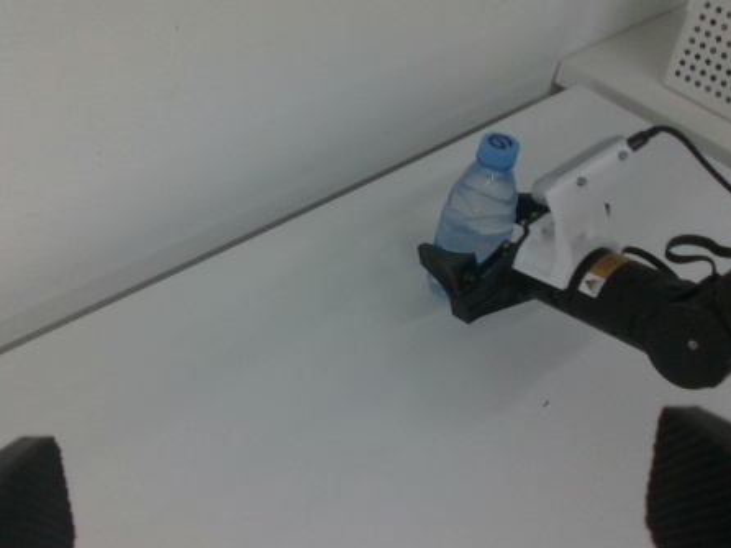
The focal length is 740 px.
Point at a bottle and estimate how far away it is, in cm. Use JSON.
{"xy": [476, 227], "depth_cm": 62.0}
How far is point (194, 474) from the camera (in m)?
0.565
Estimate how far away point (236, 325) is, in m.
0.671
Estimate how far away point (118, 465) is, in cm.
56.6
